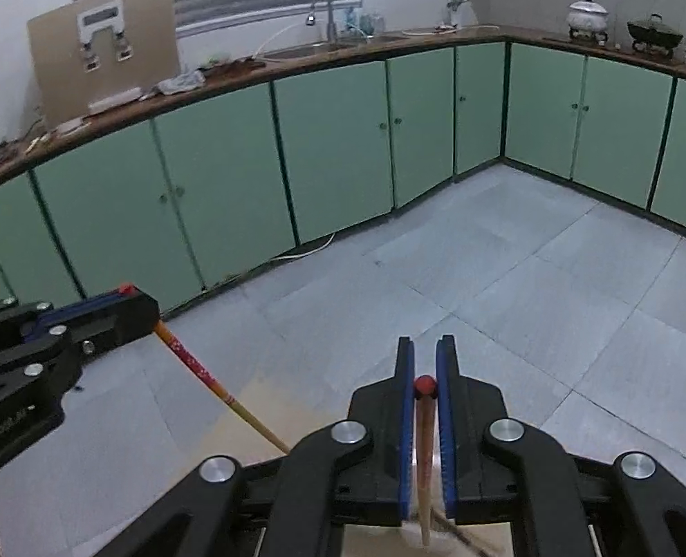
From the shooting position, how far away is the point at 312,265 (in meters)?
1.750

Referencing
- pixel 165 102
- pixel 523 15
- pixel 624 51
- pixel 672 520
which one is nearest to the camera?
pixel 672 520

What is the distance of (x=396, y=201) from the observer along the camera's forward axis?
1948 millimetres

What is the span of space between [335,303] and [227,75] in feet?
2.959

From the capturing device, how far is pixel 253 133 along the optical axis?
1419 millimetres

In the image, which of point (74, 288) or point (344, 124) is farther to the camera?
point (344, 124)

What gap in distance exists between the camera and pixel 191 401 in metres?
1.262

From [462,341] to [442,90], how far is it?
118.3cm

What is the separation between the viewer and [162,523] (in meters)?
0.058

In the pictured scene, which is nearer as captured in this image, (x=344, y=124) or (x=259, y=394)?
(x=259, y=394)

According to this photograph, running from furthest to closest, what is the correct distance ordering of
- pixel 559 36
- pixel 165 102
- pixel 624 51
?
pixel 559 36 → pixel 624 51 → pixel 165 102

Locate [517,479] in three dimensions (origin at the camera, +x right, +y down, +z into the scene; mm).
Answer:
(30, 37, 66)

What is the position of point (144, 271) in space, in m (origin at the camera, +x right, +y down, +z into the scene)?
(-0.718, -0.010, 1.415)

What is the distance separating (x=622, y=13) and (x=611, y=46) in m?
0.360

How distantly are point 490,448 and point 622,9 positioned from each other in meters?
2.637

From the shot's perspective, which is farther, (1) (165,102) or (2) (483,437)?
(1) (165,102)

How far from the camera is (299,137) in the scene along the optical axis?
60.09 inches

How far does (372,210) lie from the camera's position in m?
1.894

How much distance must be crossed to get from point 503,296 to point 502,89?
128.6 centimetres

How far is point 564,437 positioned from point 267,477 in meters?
1.160

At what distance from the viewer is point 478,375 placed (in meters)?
1.213

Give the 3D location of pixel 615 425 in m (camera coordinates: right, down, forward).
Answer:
(0.740, 0.439, 0.967)

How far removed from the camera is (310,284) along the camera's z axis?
165.4 centimetres
